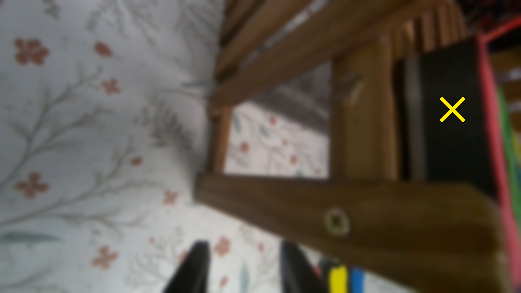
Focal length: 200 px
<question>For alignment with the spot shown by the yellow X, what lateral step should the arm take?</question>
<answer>5.7 cm to the right</answer>
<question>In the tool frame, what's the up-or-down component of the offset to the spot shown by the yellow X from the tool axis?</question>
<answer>7.1 cm up</answer>
